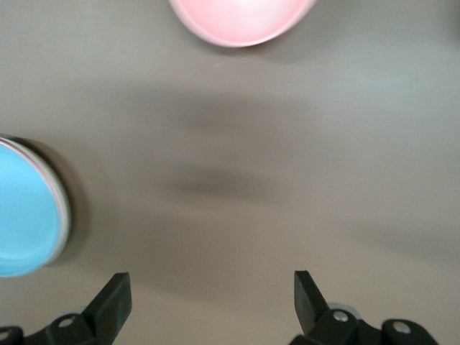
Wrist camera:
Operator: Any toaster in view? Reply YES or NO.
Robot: NO.
Operator: How distant is the blue plate from the gripper fingertips, in m? Not visible? Then just say "skip".
Robot: 0.367 m.
